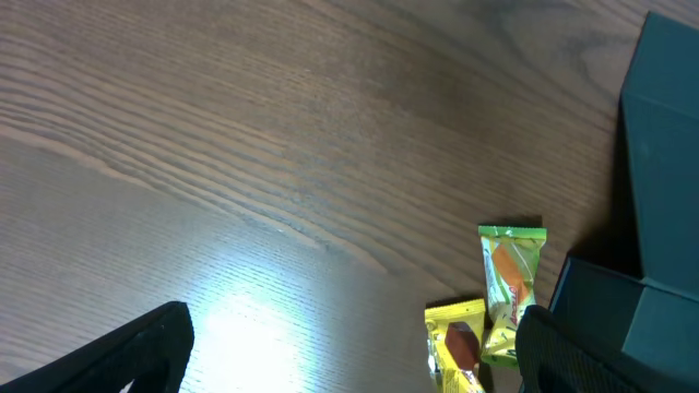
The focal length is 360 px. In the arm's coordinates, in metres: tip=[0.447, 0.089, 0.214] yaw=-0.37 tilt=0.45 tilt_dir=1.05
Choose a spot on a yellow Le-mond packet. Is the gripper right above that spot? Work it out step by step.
Yellow Le-mond packet: at (454, 321)
Spot straight below the gripper: (333, 231)
Error right in the picture ~ 0.108 m
Error up in the picture ~ -0.078 m
Picture right, in the arm's axes = (cos(yaw), sin(yaw)) = (cos(-0.37), sin(-0.37)) = (0.932, -0.362)
Picture up, in the arm's axes = (-sin(yaw), cos(yaw)) = (0.362, 0.932)
Move = error right * picture right + error up * picture up = 0.108 * (0.932, -0.362) + (-0.078) * (0.362, 0.932) = (0.072, -0.112) m
Target = tip + move = (0.447, 0.089) + (0.072, -0.112) = (0.519, -0.023) m
Distance to move = sqrt(0.072**2 + (-0.112)**2) = 0.133 m
Lined up (within 0.02 m)? 0.133 >= 0.02, so no
